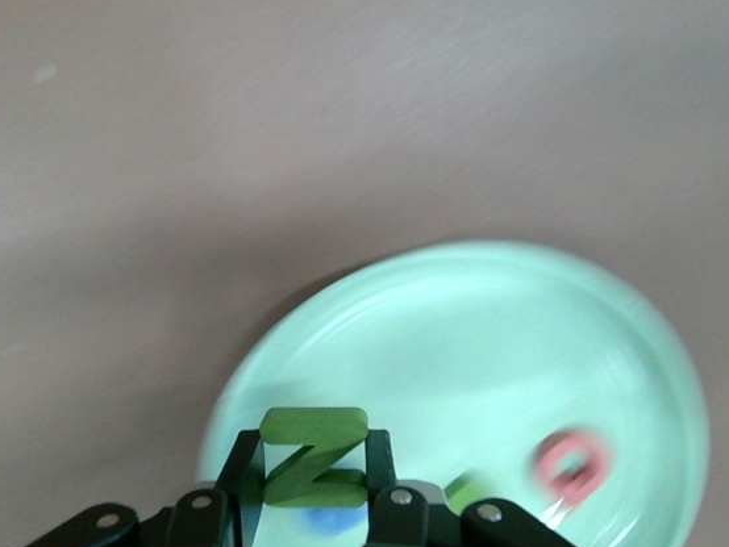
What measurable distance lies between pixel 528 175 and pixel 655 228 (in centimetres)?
6.0

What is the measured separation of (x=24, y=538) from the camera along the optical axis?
0.726 feet

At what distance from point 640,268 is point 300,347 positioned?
146 millimetres

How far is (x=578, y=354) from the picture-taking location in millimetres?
216

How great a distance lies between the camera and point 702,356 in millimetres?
229

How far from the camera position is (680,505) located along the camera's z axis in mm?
214

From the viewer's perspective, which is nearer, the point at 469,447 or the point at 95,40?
the point at 95,40

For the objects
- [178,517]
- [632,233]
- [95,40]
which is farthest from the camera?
[632,233]

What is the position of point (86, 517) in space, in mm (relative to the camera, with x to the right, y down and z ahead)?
(-60, 52, 106)

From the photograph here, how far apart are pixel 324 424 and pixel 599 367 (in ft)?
0.422

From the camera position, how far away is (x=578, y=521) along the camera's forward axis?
9.15 inches

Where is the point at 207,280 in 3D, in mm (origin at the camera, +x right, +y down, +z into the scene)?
(-64, 3, 204)

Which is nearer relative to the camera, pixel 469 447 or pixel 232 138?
pixel 232 138

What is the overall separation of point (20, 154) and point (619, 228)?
24.0cm

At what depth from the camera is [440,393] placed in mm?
218

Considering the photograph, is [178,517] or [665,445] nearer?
[178,517]

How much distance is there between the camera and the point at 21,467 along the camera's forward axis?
21.4 centimetres

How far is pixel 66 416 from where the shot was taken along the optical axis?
0.211m

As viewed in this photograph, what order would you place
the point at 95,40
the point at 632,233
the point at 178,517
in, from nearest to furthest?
the point at 178,517, the point at 95,40, the point at 632,233

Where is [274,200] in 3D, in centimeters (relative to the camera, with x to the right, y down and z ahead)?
(-3.6, -2.9, 20.0)

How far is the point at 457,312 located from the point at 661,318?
3.60 inches

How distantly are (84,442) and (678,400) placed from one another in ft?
0.810

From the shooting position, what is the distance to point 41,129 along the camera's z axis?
0.617 ft
